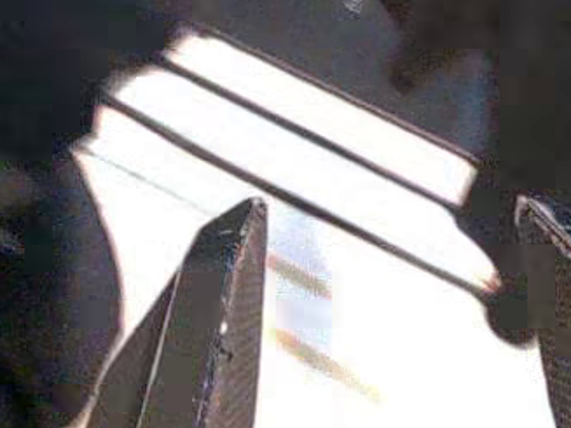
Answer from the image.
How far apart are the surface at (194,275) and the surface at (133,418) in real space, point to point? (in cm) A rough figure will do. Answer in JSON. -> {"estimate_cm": 2}
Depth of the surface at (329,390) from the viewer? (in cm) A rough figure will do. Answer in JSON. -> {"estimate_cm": 88}
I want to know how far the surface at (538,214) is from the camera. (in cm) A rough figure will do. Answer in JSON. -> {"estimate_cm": 10}
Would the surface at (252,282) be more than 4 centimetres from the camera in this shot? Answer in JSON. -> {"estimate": true}
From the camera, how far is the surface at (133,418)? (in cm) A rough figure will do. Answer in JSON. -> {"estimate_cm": 7}
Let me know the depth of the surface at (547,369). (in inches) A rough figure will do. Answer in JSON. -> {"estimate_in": 4}
